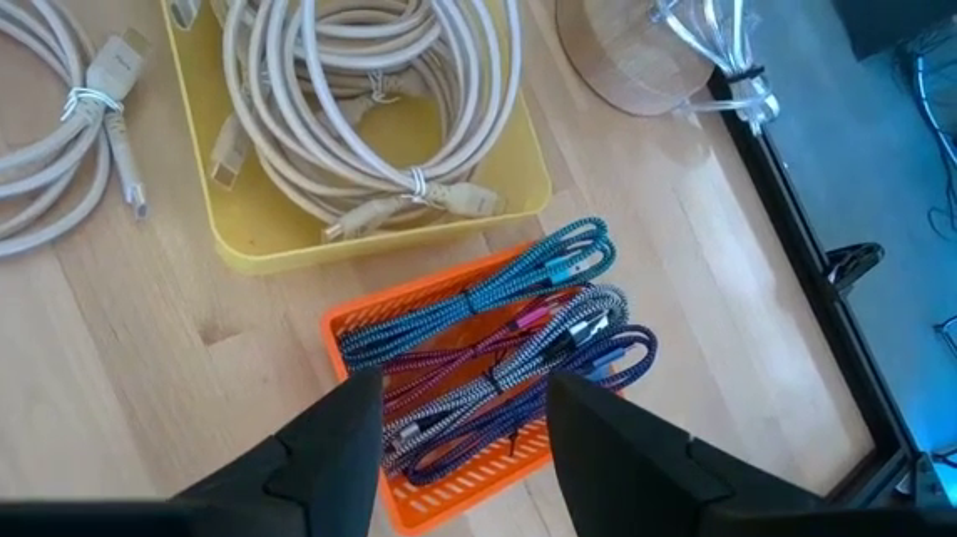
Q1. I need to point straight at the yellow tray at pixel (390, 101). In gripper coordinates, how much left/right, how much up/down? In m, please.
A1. 0.029 metres to the left; 0.051 metres up

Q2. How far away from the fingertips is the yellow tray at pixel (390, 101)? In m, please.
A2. 0.279 metres

